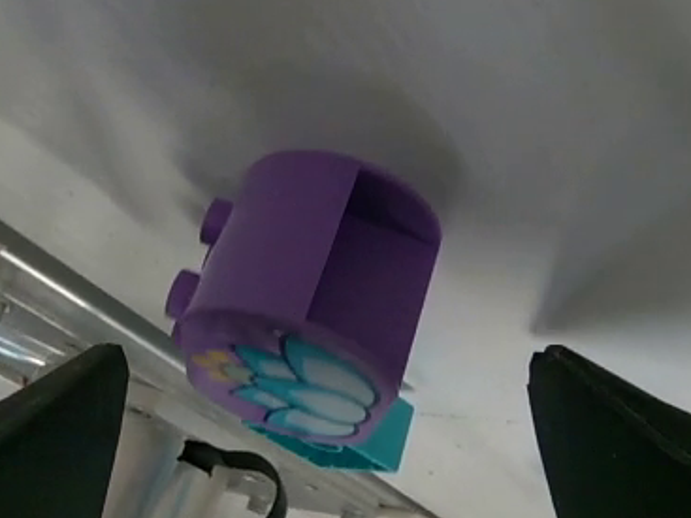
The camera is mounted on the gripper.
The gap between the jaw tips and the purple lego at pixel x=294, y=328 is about 39 mm.
